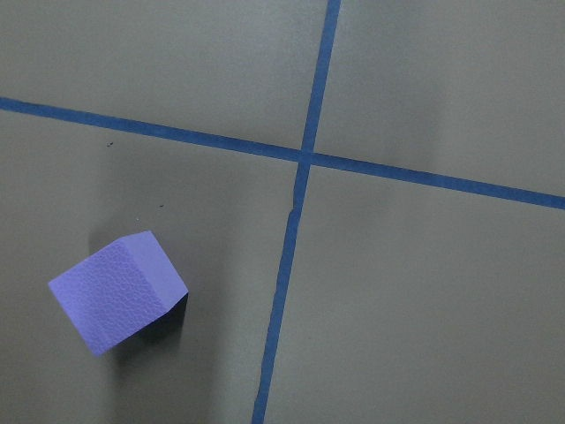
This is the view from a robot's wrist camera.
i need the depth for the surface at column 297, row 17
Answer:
Close to 12.9 inches.
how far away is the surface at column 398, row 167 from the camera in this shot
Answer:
About 13.0 inches from the camera.
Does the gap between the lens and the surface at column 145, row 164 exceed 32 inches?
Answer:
no
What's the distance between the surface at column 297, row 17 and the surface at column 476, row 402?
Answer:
Best guess: 13.7 inches.
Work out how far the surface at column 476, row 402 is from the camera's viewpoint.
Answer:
13.3 inches from the camera.
